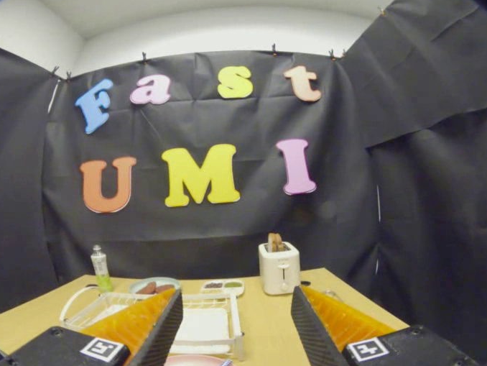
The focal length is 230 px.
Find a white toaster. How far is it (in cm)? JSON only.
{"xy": [279, 266], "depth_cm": 71.0}
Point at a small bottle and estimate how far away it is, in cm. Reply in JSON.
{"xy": [101, 267], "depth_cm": 72.3}
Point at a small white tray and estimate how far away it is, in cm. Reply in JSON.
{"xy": [222, 287], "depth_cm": 78.9}
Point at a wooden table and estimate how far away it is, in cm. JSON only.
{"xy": [277, 361], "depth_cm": 33.6}
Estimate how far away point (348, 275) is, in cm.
107.2
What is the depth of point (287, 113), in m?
1.11
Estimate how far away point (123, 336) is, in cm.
7.6
